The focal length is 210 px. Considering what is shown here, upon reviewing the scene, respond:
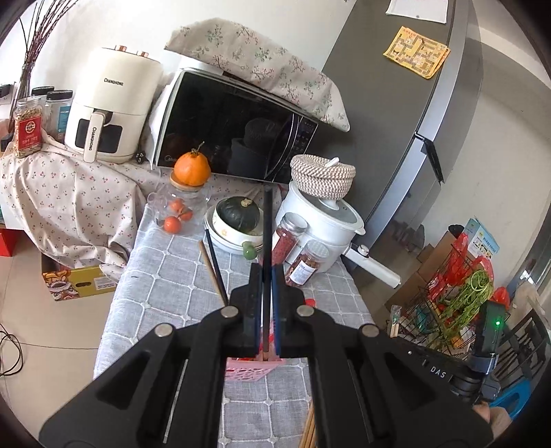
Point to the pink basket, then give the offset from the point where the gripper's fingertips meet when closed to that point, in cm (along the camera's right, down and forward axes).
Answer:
[248, 370], offset (-2.3, 17.0, 9.7)

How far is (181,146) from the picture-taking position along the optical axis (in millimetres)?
460

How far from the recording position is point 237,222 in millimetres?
483

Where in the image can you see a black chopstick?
[267,224]

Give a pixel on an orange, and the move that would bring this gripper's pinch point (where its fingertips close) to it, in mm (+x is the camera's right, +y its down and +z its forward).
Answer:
(191, 169), offset (-150, -130, 272)

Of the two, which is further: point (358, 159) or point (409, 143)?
point (358, 159)

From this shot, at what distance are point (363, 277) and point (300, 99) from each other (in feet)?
2.804

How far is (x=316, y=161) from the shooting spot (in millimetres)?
524

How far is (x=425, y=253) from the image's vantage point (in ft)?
6.815

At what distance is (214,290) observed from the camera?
1.271ft

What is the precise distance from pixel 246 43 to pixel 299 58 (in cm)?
15.7

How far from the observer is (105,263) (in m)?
0.472

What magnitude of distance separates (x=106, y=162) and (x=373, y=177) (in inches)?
31.81

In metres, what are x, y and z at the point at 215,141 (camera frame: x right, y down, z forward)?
(-0.129, -0.191, 0.501)

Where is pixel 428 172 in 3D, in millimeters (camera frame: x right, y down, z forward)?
(613, -168, 612)

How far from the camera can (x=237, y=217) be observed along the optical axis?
48.5 cm

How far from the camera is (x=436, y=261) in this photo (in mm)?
841

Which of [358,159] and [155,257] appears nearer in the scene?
[155,257]

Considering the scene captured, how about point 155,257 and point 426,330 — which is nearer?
point 155,257

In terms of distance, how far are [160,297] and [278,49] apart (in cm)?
59.1
